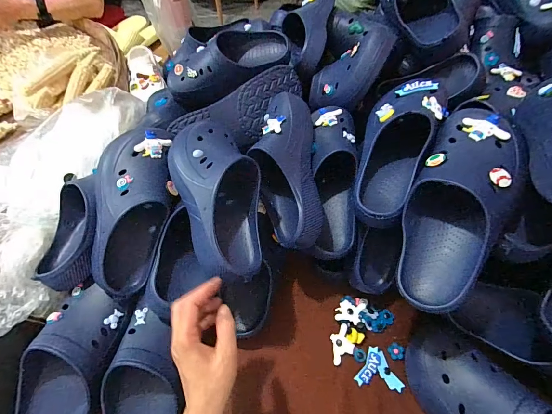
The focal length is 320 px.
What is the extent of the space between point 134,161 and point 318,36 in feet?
1.451

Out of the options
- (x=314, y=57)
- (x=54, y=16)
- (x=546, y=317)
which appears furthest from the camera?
(x=54, y=16)

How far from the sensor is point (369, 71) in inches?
22.00

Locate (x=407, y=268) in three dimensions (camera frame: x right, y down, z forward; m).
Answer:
(0.185, 0.086, 0.444)

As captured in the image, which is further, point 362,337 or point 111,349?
point 362,337

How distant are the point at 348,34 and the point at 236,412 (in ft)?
2.521

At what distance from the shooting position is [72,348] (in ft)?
1.449

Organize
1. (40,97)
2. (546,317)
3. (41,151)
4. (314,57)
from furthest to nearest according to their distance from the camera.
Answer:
(40,97)
(314,57)
(41,151)
(546,317)

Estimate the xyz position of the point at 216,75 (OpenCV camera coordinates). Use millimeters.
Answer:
(-120, -266, 636)

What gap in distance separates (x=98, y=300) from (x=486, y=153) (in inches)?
23.38

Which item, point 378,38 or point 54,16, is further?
point 54,16

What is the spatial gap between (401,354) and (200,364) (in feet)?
1.164

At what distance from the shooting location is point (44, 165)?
0.554 meters

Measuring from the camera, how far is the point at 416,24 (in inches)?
24.49

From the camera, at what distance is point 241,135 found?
621mm

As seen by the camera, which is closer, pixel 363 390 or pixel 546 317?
pixel 546 317

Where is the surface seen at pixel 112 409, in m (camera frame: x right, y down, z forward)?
(-0.235, 0.292, 0.454)

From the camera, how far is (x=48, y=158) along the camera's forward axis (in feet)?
1.825

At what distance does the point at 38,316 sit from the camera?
511 mm

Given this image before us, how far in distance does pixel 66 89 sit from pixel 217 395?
826 millimetres

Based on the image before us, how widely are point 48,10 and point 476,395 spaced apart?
144.6 centimetres

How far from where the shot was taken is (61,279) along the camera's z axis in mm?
485

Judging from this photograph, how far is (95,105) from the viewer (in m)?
0.564
